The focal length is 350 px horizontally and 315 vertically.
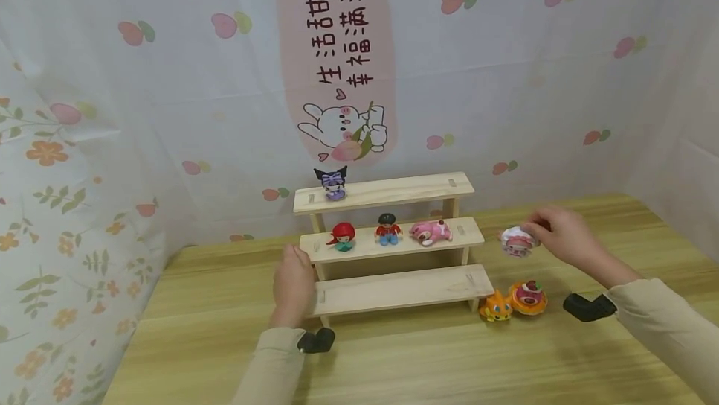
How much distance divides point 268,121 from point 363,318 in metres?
0.383

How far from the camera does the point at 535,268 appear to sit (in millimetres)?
623

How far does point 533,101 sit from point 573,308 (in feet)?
1.187

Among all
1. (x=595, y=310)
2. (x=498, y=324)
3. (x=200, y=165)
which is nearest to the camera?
(x=595, y=310)

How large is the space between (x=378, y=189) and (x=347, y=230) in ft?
0.352

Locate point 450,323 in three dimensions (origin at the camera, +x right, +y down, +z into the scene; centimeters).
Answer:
(14.2, 20.8, 55.0)

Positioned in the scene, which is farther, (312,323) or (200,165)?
(200,165)

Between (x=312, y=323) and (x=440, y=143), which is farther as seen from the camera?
(x=440, y=143)

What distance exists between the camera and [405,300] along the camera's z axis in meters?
0.550

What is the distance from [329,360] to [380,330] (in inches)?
3.56

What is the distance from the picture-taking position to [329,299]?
1.855 feet

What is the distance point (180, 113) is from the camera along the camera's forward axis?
1.754 ft

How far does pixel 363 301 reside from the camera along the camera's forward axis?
1.820 ft

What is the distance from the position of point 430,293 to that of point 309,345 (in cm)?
20.4

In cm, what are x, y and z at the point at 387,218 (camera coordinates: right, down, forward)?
(4.3, 2.8, 54.1)

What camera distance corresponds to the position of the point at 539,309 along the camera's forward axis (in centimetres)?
53.2

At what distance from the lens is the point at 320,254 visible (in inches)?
22.40

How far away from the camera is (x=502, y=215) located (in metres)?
0.720

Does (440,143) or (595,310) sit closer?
(595,310)

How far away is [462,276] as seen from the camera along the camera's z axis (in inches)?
22.57

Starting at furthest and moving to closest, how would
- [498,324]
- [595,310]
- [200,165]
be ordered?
[200,165] → [498,324] → [595,310]

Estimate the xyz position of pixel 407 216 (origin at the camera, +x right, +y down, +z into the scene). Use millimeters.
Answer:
(105, 33, 761)

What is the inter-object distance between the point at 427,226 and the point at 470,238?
0.077 metres
